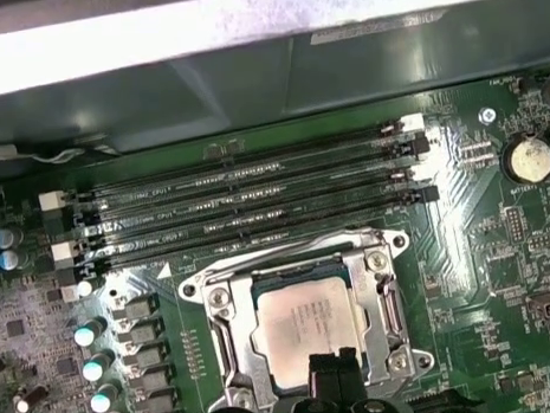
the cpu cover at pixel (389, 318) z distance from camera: 20.3 centimetres.
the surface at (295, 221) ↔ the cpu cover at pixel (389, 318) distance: 5.9 centimetres.
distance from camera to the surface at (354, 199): 20.4 centimetres.
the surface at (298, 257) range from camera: 20.5 centimetres.
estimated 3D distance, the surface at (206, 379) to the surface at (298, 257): 6.7 centimetres.
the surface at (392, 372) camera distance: 20.5 centimetres.
